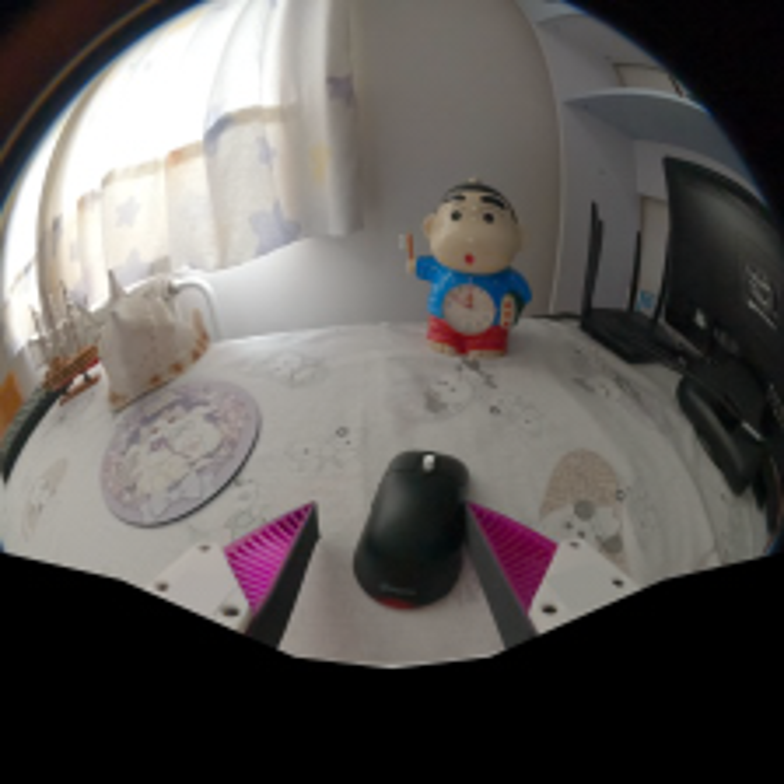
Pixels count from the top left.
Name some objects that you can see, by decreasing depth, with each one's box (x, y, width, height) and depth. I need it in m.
cartoon boy figurine clock: [406, 178, 126, 179], 0.291 m
round purple mouse pad: [102, 382, 157, 143], 0.255 m

